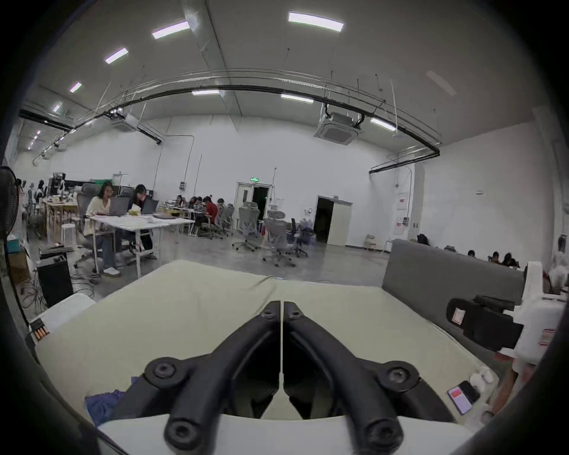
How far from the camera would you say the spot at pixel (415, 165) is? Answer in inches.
approximately 224.4 inches
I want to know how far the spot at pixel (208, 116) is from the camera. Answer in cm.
approximately 625.5 centimetres
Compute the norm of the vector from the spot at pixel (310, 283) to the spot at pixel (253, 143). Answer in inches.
approximately 268.5 inches
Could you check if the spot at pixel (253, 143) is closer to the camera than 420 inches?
yep
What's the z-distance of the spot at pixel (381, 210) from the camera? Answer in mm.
approximately 7195 millimetres
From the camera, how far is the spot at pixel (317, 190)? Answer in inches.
approximately 275.8 inches
